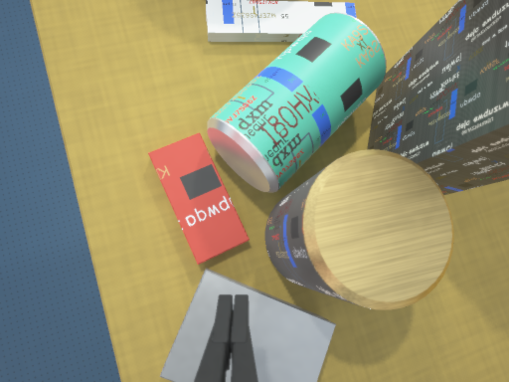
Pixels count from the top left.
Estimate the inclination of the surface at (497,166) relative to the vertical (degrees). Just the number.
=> 0
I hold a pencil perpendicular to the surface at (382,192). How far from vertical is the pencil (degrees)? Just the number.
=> 0
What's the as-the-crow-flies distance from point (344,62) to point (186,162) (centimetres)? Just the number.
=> 13
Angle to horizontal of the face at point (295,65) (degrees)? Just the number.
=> 27
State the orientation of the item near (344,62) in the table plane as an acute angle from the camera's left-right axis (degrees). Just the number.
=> 46
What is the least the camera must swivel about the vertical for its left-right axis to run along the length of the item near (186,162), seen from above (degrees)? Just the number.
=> 64
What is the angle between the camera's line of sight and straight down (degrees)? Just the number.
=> 13
